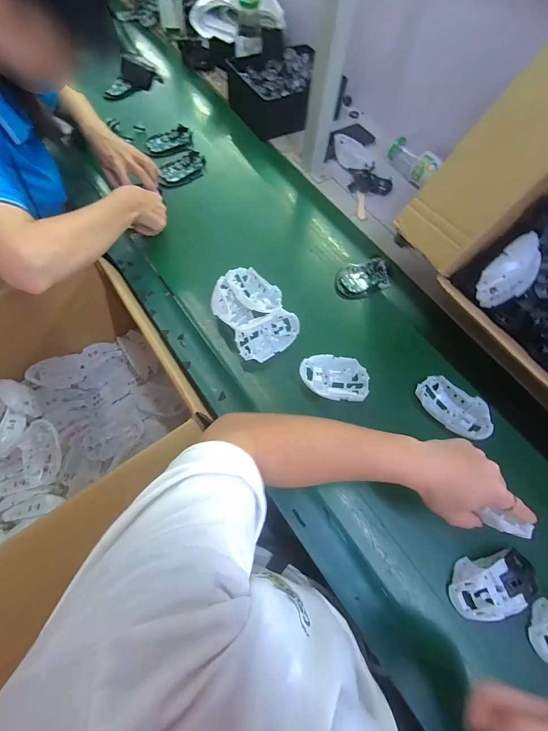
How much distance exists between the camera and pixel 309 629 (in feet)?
0.93

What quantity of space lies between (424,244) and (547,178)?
0.16 meters

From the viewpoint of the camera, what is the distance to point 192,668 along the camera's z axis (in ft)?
0.49

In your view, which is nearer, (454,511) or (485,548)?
(454,511)

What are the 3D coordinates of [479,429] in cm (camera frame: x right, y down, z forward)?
(30.5, 9.5, 47.7)

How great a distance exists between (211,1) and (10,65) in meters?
0.53

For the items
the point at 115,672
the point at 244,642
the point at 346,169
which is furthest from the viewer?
the point at 346,169

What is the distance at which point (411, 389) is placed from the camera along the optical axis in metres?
0.52

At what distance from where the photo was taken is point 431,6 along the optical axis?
602 mm

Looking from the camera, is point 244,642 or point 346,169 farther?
point 346,169

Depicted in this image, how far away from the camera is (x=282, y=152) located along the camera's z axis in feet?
2.48

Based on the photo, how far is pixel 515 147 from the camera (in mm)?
434

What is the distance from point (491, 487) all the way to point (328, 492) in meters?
0.20

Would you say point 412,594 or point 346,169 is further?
point 346,169

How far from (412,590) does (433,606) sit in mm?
31

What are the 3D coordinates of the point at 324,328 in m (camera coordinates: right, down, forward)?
(0.099, -0.074, 0.638)

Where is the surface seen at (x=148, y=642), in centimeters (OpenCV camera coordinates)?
(-5.8, 12.8, 14.9)

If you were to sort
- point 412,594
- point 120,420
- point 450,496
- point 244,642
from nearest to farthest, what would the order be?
point 244,642 → point 450,496 → point 412,594 → point 120,420

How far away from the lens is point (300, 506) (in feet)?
1.49

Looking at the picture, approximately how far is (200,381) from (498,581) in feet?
1.57

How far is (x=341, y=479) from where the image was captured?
0.37 meters

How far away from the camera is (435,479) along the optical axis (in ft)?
1.17

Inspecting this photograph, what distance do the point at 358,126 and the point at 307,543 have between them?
3.038ft
